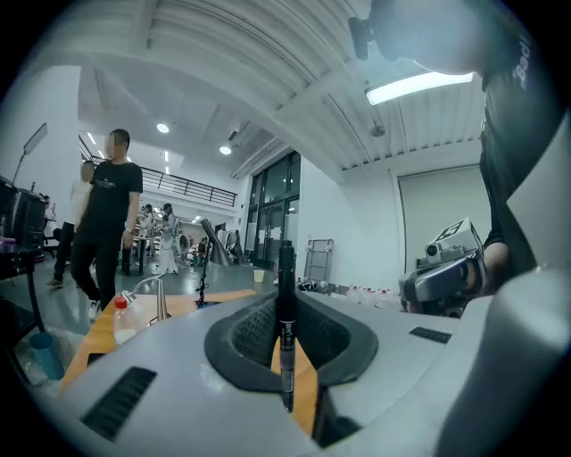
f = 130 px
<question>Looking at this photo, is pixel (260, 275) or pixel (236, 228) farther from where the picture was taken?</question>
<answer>Pixel (236, 228)</answer>
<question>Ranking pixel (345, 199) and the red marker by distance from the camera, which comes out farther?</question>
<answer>Not in frame</answer>
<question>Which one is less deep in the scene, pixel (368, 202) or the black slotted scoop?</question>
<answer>Not in this picture</answer>
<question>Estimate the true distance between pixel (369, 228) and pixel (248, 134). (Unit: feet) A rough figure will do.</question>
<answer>14 feet</answer>
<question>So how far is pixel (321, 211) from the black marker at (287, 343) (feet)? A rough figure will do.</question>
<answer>10 feet</answer>
